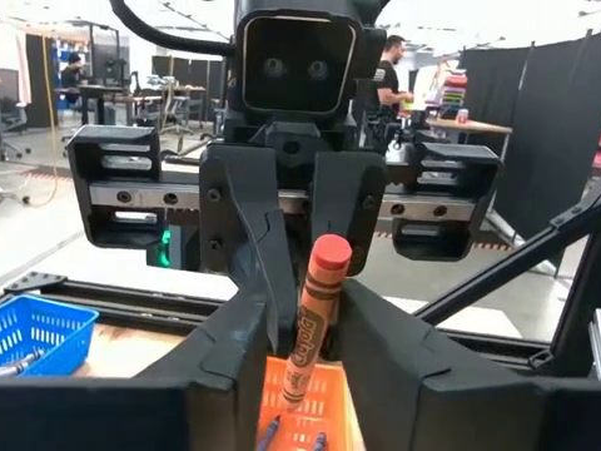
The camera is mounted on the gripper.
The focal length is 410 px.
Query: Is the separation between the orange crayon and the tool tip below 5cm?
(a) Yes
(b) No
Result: (a)
